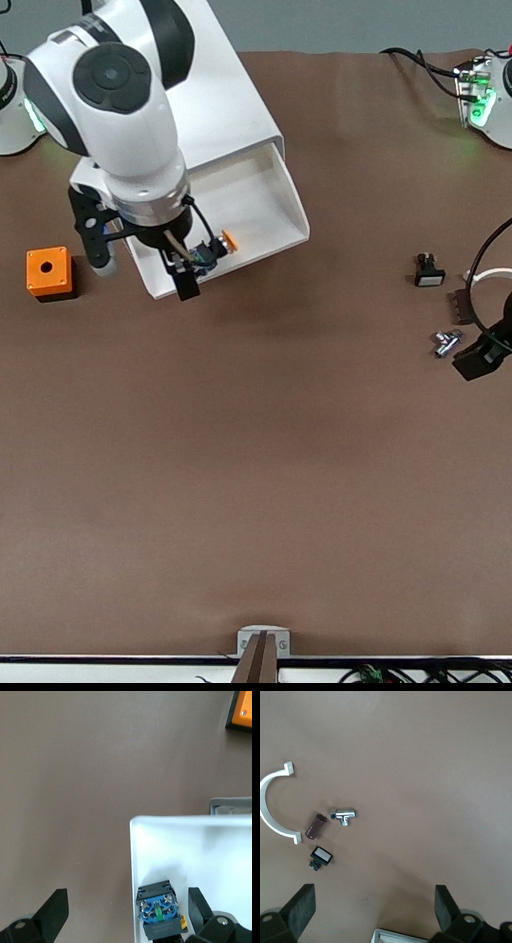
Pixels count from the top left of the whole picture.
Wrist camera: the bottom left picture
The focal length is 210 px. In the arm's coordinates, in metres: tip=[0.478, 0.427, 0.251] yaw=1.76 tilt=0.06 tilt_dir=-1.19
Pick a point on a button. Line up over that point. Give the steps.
Button: pixel (158, 910)
Where the gripper would land: (132, 875)
Offset right in the picture ≈ 0.025 m
Offset up in the picture ≈ -0.021 m
Picture right, in the arm's axes = (cos(yaw), sin(yaw)) = (cos(1.76), sin(1.76)) = (-0.188, 0.982)
Picture up, in the arm's axes = (-sin(yaw), cos(yaw)) = (-0.982, -0.188)
Move = offset right * picture right + offset up * picture up = 0.025 * (-0.188, 0.982) + (-0.021) * (-0.982, -0.188) = (0.016, 0.028) m
Target = tip + move = (0.478, 0.427) + (0.016, 0.028) = (0.494, 0.455) m
Length of the move = sqrt(0.016^2 + 0.028^2) = 0.032 m
Already lined up (within 0.02 m)? 0.032 >= 0.02, so no
